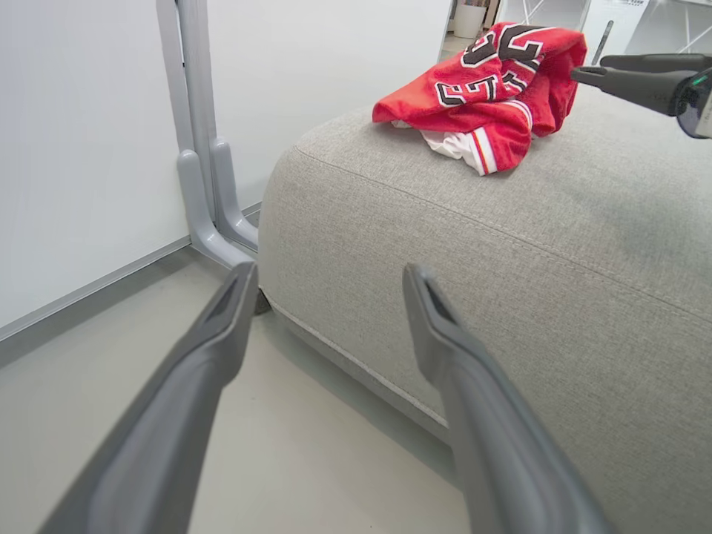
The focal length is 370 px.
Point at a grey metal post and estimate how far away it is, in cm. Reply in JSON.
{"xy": [200, 148], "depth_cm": 60.2}
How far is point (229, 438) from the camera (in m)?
0.450
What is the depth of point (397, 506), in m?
0.407
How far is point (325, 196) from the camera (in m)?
0.372
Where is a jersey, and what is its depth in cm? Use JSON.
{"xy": [481, 96], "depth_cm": 32.5}
